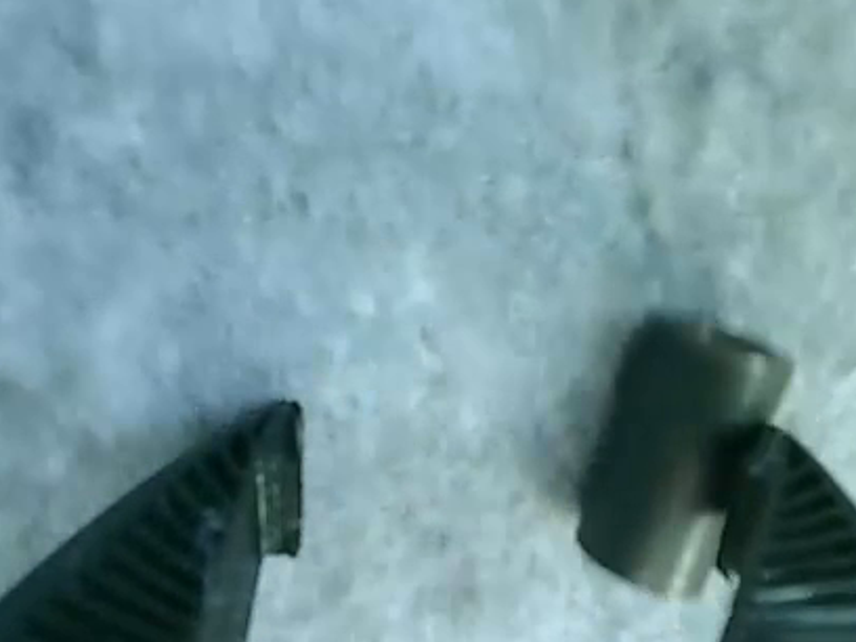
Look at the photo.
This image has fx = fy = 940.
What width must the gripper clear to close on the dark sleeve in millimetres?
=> That'd be about 18 millimeters.
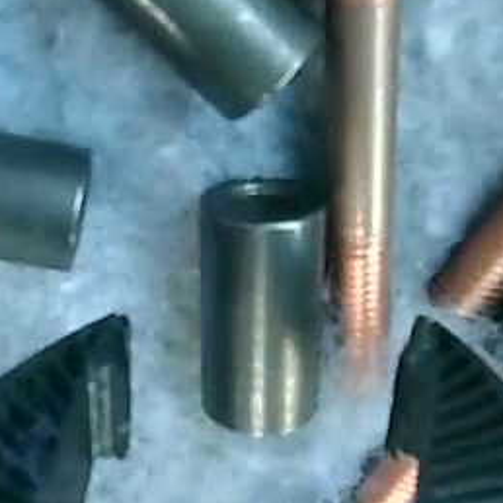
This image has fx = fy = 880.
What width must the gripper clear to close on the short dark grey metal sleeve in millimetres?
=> That'd be about 18 millimeters.
